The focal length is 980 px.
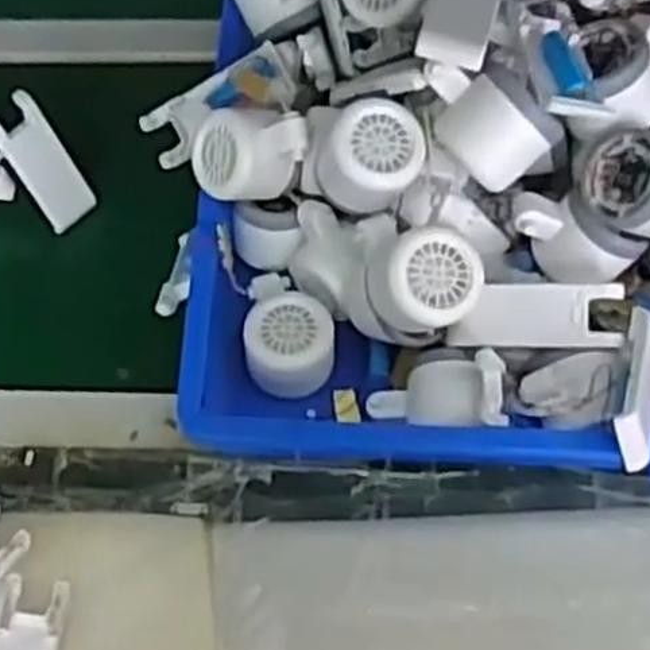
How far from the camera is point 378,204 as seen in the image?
61.5 cm

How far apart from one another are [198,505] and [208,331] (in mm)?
112

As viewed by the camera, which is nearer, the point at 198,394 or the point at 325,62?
the point at 198,394

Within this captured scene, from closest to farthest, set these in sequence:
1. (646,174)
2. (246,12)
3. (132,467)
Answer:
(646,174)
(132,467)
(246,12)

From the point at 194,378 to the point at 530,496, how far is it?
225mm

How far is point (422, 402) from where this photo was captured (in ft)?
2.003

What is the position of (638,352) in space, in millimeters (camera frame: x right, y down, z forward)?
(178, 16, 567)

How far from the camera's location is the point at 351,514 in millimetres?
622

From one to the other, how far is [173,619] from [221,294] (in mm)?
205

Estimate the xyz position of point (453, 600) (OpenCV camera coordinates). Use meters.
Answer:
(0.077, 0.165, 0.594)

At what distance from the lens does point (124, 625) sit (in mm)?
575

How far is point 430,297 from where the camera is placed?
552mm

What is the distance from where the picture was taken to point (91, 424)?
2.146 feet

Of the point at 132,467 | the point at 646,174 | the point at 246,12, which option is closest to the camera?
the point at 646,174

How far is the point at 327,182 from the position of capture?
0.609 meters

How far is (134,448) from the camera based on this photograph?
649 mm

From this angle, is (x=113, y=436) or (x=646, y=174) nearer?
(x=646, y=174)

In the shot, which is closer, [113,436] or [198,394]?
[198,394]

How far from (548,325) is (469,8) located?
192 millimetres

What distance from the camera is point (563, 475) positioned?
62.9 cm

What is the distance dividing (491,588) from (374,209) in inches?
9.49

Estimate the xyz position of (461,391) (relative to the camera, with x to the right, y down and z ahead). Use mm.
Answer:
(81, 40, 591)

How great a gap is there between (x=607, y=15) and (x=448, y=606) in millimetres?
373
